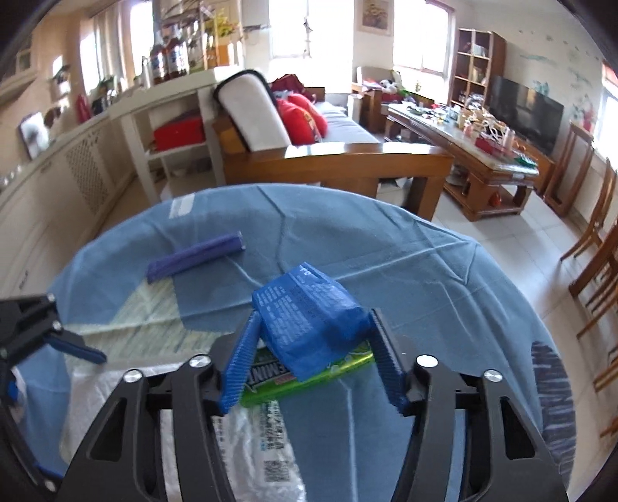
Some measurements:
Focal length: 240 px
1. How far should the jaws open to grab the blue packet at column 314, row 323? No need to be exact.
About 5 centimeters, judging by the image.
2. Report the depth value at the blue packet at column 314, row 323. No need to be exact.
Depth: 11 centimeters.
